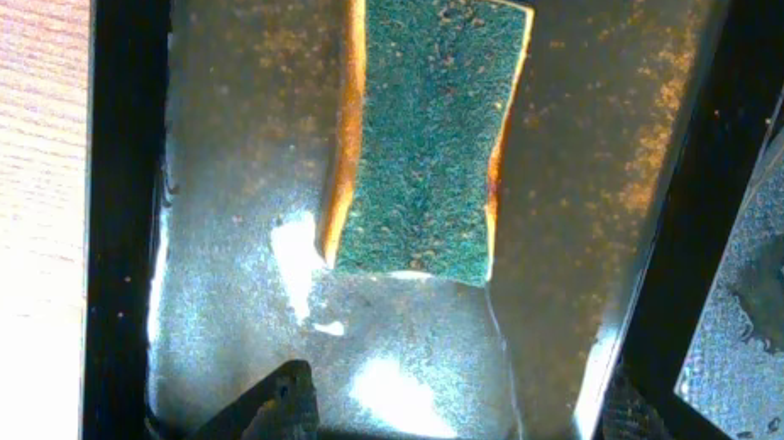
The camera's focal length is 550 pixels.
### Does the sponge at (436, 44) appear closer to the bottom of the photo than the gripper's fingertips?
no

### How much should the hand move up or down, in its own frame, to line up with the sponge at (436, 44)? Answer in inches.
up by 1.7

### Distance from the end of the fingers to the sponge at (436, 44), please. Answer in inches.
3.8

